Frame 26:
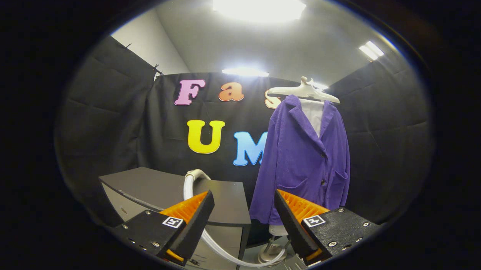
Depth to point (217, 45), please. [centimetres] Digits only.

173.6

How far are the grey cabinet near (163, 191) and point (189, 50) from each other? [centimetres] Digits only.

272.4

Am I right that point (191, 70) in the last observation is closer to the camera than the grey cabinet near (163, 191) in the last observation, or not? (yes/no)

No.

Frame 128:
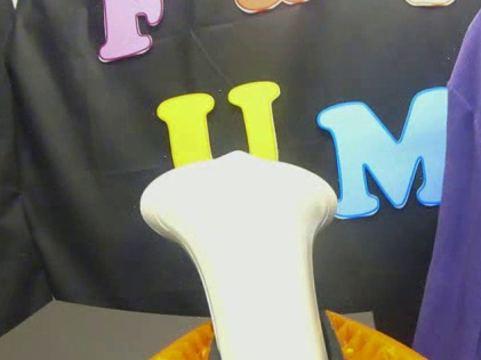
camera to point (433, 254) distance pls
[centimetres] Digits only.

35.6

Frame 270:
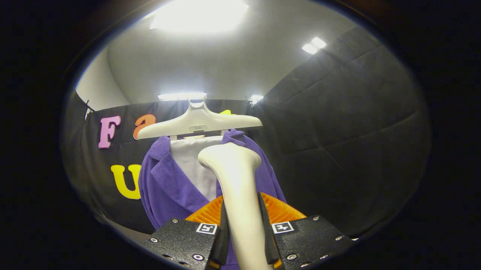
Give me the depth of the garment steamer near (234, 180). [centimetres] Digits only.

12.5

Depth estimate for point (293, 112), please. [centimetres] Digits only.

69.5

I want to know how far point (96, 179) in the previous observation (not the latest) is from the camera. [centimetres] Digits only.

94.2

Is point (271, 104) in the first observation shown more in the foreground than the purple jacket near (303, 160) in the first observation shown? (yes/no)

No.

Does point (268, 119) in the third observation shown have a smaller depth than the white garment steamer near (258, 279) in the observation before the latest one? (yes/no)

No.

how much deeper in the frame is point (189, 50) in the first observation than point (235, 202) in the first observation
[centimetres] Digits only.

150.9

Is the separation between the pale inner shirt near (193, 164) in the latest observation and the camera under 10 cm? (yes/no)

No.

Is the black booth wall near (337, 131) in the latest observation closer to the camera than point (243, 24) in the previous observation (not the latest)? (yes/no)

Yes.

